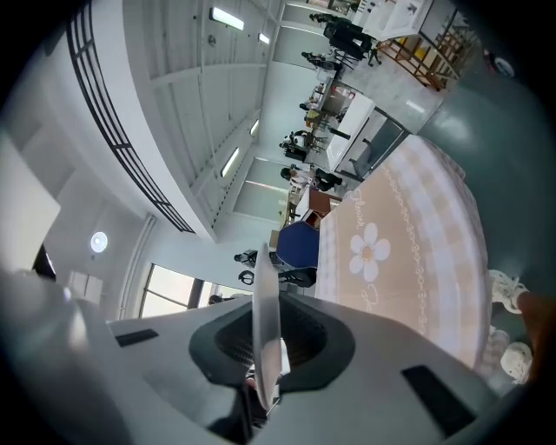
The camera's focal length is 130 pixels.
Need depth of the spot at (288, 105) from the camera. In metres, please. That's 3.83 metres.
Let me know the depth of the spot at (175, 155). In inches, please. The spot at (175, 155) sits about 62 inches away.
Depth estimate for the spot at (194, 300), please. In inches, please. It's roughly 125 inches from the lens.
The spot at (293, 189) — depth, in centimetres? Approximately 474 centimetres.
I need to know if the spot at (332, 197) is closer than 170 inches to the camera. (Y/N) Y
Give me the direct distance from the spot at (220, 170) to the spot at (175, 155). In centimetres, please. 147 centimetres or so.
